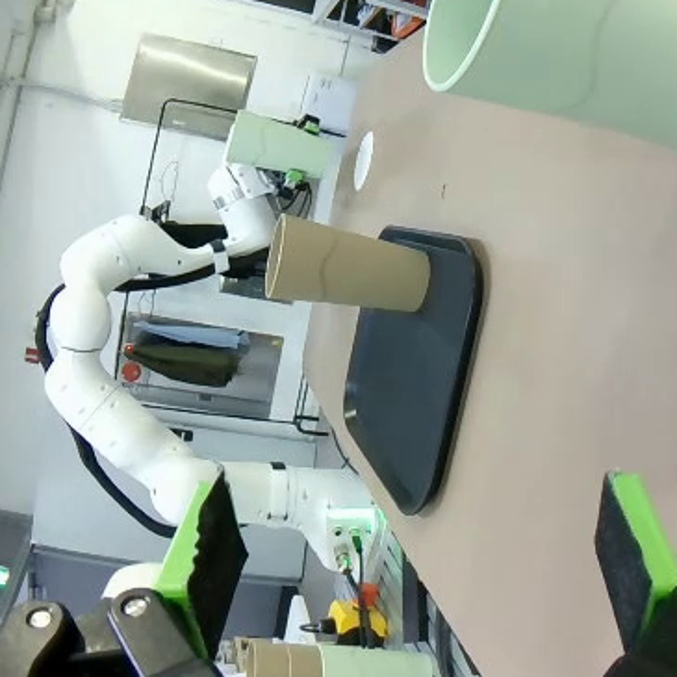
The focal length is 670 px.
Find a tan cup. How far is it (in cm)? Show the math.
Location: (319, 264)
Edges: (342, 302), (355, 235)
Apparent span = sqrt((355 - 342)^2 + (302 - 235)^2) = 68 px
Actual span: about 6.8 cm
Distance from the camera = focal length * actual span / apparent span = 670 * 6.8 / 68 = 67.0 cm
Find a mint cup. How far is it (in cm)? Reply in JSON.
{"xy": [546, 26], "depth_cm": 22.9}
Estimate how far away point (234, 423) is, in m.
4.517
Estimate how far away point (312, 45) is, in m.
4.396
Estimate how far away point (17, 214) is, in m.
3.910
